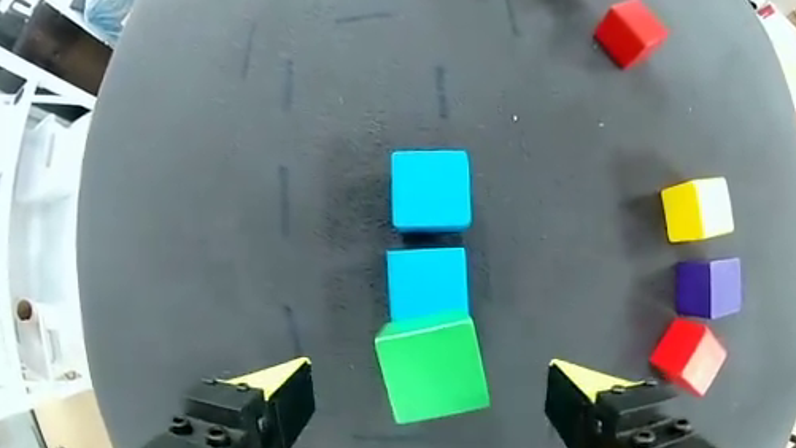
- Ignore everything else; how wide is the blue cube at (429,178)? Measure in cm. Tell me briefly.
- About 2.9 cm.
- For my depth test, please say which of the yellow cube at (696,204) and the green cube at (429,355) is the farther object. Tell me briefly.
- Looks like the yellow cube.
